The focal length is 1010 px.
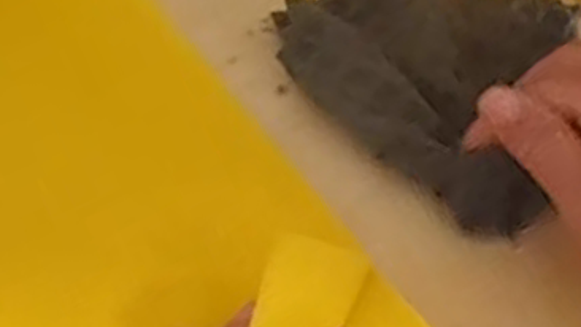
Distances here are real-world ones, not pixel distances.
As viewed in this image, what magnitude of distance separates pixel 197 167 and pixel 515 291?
12.7 centimetres

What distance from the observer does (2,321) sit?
0.354 m

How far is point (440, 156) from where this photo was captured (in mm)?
392

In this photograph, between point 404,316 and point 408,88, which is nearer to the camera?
point 404,316

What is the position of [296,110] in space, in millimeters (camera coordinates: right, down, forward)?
(2, -22, 424)

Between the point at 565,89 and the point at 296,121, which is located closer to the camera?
the point at 565,89

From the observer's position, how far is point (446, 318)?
1.275ft

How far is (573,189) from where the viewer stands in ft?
1.132

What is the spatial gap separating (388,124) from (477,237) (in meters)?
0.055

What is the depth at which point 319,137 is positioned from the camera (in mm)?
418

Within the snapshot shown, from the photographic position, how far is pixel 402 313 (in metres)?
0.347

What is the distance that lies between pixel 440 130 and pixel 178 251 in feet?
0.375

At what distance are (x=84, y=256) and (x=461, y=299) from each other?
142 mm

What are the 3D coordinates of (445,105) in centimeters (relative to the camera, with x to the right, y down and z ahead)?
(6.1, -2.3, 40.7)

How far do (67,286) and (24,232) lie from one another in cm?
2.9

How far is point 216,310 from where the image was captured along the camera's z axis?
353 millimetres

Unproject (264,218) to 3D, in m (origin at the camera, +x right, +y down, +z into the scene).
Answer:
(-0.010, 0.020, 0.369)

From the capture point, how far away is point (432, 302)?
0.392m

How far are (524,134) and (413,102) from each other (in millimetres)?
59

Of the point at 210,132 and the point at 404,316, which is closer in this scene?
the point at 404,316

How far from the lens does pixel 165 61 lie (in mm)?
401
